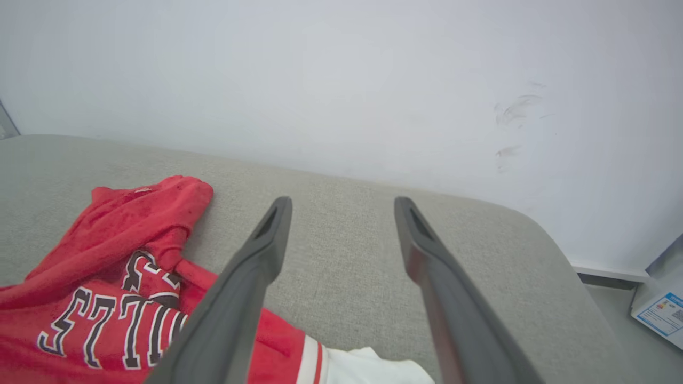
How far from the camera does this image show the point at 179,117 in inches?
26.34

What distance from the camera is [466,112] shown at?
1.767ft

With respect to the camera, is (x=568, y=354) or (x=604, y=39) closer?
(x=568, y=354)

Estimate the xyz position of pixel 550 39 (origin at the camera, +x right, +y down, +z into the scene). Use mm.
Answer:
(373, -266, 443)

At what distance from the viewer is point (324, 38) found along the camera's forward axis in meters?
0.510

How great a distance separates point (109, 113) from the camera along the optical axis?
701mm

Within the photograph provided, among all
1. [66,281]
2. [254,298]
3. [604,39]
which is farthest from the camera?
[604,39]

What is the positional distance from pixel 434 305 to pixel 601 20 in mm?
628

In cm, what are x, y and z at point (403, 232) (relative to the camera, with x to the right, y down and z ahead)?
(2.2, 1.5, 9.2)

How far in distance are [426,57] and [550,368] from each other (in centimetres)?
50.0

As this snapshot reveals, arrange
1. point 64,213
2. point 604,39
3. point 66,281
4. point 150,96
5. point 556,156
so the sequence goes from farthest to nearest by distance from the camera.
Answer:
point 150,96
point 556,156
point 604,39
point 64,213
point 66,281

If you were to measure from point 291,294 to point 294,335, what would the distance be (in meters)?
0.060

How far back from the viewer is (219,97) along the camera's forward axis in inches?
24.33

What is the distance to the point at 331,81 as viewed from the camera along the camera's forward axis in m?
0.553

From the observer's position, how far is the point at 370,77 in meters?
0.535

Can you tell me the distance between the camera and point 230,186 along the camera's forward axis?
40.2 centimetres

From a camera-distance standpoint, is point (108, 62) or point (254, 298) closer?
point (254, 298)

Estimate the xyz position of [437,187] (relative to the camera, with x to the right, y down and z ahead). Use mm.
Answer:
(241, -5, 647)

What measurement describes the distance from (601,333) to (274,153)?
26.09 inches

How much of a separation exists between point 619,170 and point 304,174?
679 mm

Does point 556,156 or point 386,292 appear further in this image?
point 556,156

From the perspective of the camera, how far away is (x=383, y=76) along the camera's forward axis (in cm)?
53.0

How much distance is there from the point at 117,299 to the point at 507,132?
0.672 m
